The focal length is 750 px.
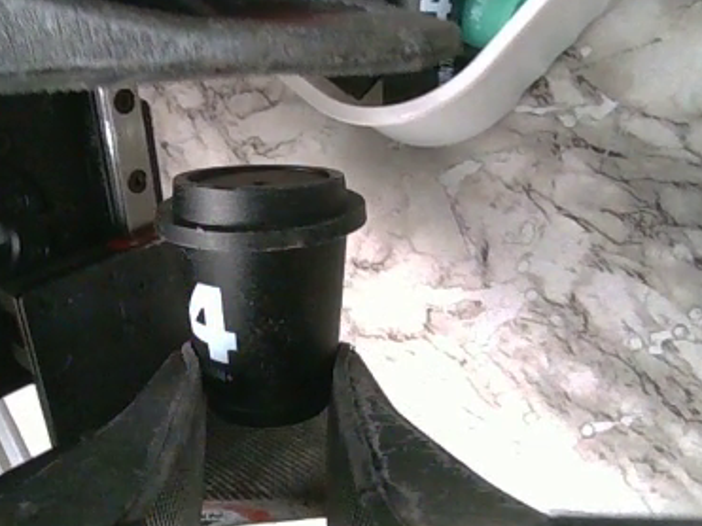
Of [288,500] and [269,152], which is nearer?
[288,500]

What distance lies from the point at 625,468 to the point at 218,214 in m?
0.21

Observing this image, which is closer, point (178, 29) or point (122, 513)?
point (122, 513)

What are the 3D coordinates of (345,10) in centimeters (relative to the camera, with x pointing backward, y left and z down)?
(-11.4, 0.1, -3.8)

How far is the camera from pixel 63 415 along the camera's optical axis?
17.3 cm

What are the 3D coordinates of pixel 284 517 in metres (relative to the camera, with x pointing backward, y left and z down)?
(-0.150, 0.014, 0.052)

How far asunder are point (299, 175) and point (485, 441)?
0.20m

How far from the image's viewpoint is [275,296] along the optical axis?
12.0 centimetres

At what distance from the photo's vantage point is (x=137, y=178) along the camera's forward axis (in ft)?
0.60

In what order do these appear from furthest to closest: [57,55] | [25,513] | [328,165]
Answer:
[328,165], [57,55], [25,513]

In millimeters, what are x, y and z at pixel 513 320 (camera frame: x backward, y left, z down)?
(-296, -63, 23)

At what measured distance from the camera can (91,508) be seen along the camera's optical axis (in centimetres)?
7.1

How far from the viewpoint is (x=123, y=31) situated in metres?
0.11

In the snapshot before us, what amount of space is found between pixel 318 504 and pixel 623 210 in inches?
7.46

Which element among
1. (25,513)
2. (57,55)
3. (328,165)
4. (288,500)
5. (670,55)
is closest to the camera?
(25,513)

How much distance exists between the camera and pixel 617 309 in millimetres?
282

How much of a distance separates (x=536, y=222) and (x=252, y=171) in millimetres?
192

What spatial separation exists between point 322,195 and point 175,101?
302 mm

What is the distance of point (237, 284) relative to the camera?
11.9 centimetres

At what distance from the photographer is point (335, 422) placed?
114mm

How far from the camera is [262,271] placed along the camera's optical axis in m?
0.12

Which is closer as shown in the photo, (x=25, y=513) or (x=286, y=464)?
(x=25, y=513)

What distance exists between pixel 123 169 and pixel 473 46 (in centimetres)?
17.4
